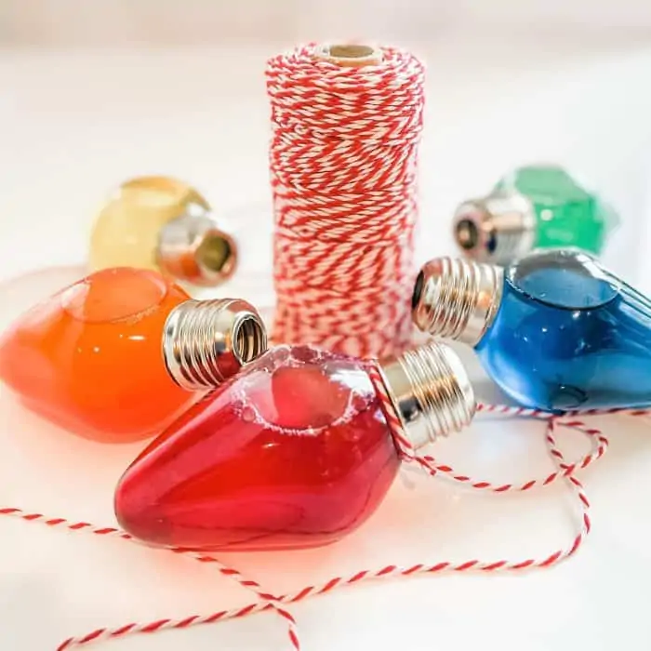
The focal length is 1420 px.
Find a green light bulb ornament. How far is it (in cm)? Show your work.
Pixel: (532, 217)
Edge pixels: (454, 226), (610, 207)
Size in the image = √((610 − 454)² + (226 − 207)²) = 157 px
Actual size ≈ 6.1 cm
Distance from the camera = focal length × actual size ÷ size in the image = 1420 × 6.1 ÷ 157 = 55.2 cm
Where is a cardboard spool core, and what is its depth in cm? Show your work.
Pixel: (351, 55)
Edge pixels: (316, 52), (381, 57)
Size in the image = √((381 − 316)² + (57 − 52)²) = 65 px
Actual size ≈ 2.2 cm
Distance from the camera = focal length × actual size ÷ size in the image = 1420 × 2.2 ÷ 65 = 48.1 cm
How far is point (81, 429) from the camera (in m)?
0.478
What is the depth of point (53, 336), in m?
0.472
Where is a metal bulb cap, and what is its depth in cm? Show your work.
Pixel: (429, 391)
Edge pixels: (412, 350), (446, 435)
Size in the image = √((446 − 412)² + (435 − 350)²) = 92 px
Actual size ≈ 2.8 cm
Distance from the camera = focal length × actual size ÷ size in the image = 1420 × 2.8 ÷ 92 = 43.2 cm
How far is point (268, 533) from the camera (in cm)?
43.3
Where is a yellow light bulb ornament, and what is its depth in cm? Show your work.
Pixel: (162, 233)
Edge pixels: (99, 215), (236, 254)
Size in the image = √((236 − 99)² + (254 − 215)²) = 142 px
Actual size ≈ 5.4 cm
Distance from the camera = focal length × actual size ÷ size in the image = 1420 × 5.4 ÷ 142 = 54.0 cm
